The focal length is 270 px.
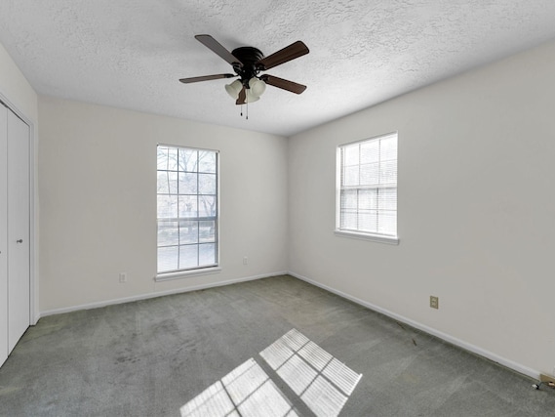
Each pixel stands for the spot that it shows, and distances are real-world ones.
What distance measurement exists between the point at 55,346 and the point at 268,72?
10.5ft

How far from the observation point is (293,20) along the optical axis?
180 centimetres

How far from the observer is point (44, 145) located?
3017mm

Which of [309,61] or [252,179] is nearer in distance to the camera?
[309,61]

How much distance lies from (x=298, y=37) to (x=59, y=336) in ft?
11.4

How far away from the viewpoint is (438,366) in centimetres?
218

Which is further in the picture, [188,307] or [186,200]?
[186,200]

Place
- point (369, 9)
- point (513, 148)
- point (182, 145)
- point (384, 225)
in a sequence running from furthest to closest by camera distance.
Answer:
point (182, 145) → point (384, 225) → point (513, 148) → point (369, 9)

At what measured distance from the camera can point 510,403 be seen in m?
1.79

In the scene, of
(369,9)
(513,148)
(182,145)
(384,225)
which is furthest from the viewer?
(182,145)

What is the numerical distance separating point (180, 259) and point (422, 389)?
3.26 m

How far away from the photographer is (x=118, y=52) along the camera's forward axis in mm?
2154

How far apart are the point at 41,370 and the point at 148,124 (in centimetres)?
288

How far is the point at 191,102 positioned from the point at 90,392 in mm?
2909

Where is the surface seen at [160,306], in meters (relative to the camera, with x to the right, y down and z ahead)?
(-1.50, 1.25, 3.39)

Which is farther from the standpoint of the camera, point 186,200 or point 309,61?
point 186,200

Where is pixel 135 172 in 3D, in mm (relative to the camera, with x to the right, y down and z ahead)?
(-1910, -483, 3546)

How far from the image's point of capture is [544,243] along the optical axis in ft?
6.66

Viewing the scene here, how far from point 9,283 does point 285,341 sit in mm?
2494

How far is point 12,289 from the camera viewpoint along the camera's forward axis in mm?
2339

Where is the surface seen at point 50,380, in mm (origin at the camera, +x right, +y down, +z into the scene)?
(-1688, 1274, 1954)

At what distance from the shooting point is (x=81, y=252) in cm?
324

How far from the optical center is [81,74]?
2523mm
